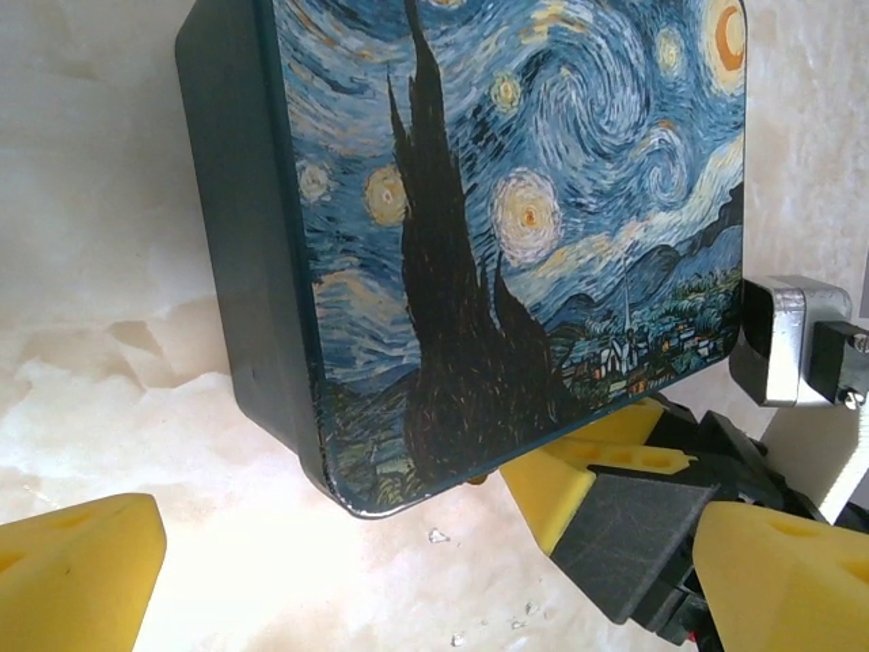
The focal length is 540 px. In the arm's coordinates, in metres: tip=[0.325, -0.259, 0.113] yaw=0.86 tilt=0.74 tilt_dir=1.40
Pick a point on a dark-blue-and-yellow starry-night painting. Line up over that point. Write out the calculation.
Dark-blue-and-yellow starry-night painting: at (520, 166)
Where the gripper would land: (361, 483)
Offset right in the picture: about 0.043 m
Offset up in the picture: about 0.070 m
Picture right, in the arm's axes = (cos(yaw), sin(yaw)) = (cos(0.86), sin(0.86)) = (0.652, 0.758)
Picture up, in the arm's axes = (-sin(yaw), cos(yaw)) = (-0.758, 0.652)
Move = offset right * picture right + offset up * picture up = 0.043 * (0.652, 0.758) + 0.070 * (-0.758, 0.652) = (-0.025, 0.078) m
New position = tip + move = (0.325, -0.259) + (-0.025, 0.078) = (0.300, -0.181) m
Length of the move = sqrt((-0.025)^2 + 0.078^2) = 0.082 m
Lined up before the move (within 0.02 m)? 0.082 >= 0.02, so no
